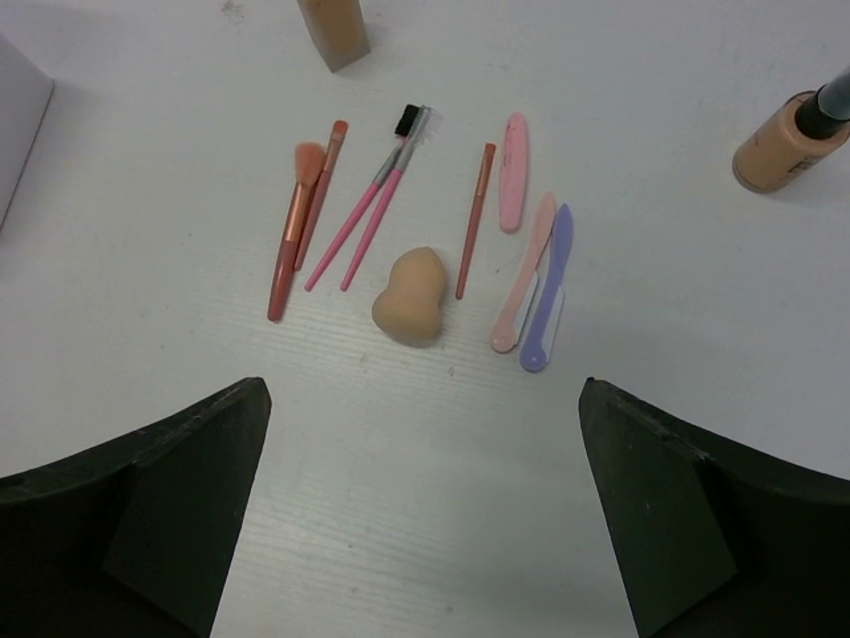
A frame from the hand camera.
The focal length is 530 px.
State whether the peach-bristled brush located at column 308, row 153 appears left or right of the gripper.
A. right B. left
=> B. left
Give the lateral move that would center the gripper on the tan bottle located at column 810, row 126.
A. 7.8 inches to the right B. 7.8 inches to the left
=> A. 7.8 inches to the right
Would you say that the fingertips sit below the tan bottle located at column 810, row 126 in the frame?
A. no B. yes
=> B. yes
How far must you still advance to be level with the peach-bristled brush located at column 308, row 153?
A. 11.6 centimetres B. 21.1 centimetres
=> B. 21.1 centimetres
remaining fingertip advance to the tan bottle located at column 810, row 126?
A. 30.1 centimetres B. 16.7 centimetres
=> B. 16.7 centimetres
